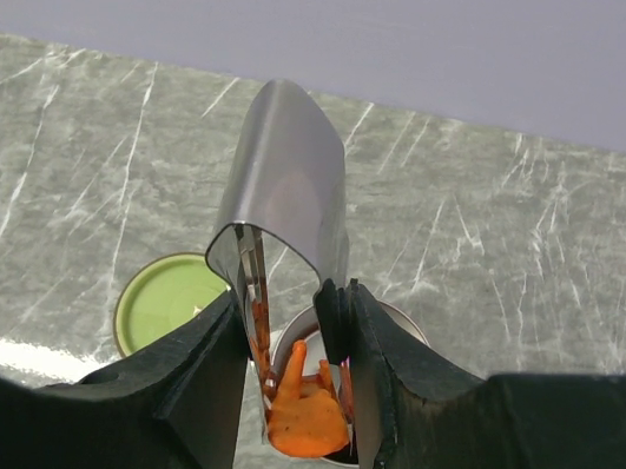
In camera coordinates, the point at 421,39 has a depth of 422 mm.
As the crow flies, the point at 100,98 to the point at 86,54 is 68 mm.
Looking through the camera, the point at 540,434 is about 31 mm away.
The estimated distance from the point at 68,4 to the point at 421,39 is 360 mm.
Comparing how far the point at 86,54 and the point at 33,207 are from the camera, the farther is the point at 86,54.
